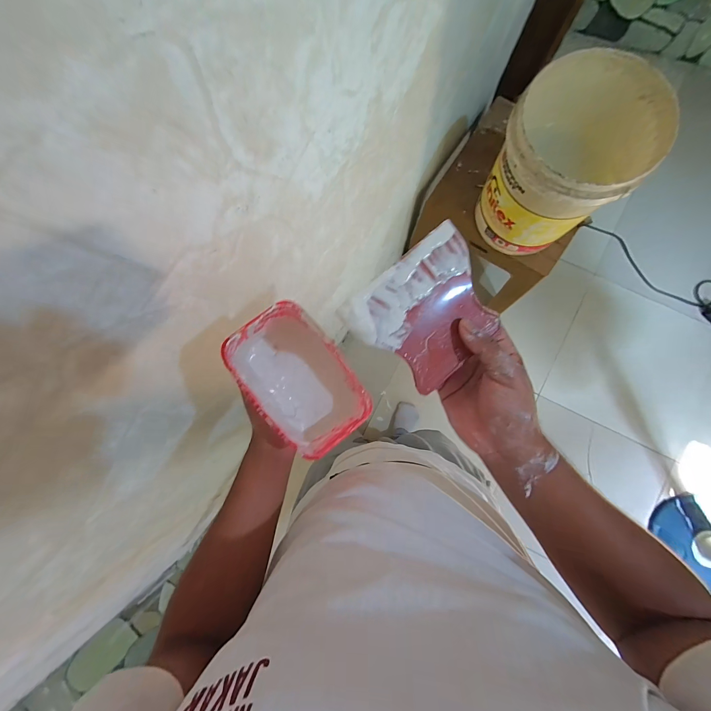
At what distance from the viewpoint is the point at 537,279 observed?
1024mm

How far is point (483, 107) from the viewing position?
3.418 feet

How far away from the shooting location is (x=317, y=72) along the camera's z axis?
1.157ft

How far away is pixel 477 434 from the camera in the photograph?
0.276 m

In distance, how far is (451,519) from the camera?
30.9cm

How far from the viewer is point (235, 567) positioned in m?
0.348

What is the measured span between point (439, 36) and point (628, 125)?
492 millimetres

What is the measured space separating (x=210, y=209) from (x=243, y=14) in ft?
0.527

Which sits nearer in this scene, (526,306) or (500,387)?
(500,387)

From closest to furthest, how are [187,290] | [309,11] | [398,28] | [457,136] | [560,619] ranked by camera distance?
[560,619] → [309,11] → [187,290] → [398,28] → [457,136]

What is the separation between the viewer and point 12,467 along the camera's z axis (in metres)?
0.326

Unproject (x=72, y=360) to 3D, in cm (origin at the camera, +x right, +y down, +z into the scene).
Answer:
(-27.9, 0.5, 31.1)

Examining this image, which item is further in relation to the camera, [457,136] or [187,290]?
[457,136]

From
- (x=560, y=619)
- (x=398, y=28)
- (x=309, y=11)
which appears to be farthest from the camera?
(x=398, y=28)

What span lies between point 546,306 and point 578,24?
123.0cm

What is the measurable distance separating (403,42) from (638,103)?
22.82 inches

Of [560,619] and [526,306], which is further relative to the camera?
[526,306]

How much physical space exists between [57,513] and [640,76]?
1.291m

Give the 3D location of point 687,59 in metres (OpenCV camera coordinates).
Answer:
(1.435, -1.277, 1.361)

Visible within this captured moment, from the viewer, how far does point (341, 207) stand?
0.617 m

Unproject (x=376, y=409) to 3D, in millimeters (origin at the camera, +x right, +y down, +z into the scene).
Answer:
(97, 245, 1433)

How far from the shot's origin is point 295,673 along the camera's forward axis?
18.2cm

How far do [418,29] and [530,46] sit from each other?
2.663 feet
